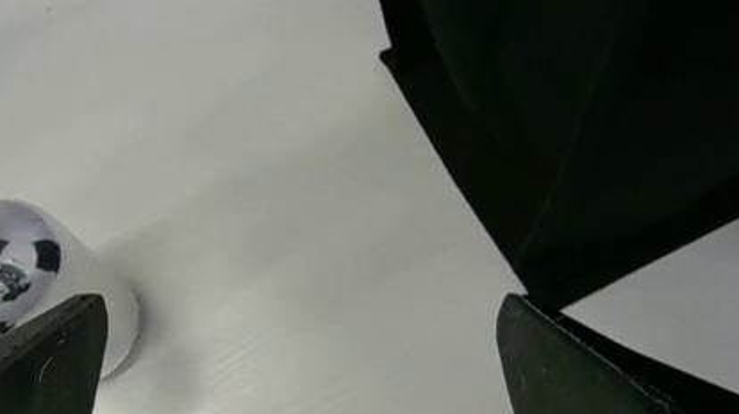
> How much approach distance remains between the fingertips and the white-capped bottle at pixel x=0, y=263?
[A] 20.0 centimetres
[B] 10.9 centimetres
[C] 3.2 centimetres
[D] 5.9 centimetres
B
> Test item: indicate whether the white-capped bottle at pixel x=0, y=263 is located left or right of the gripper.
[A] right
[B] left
B
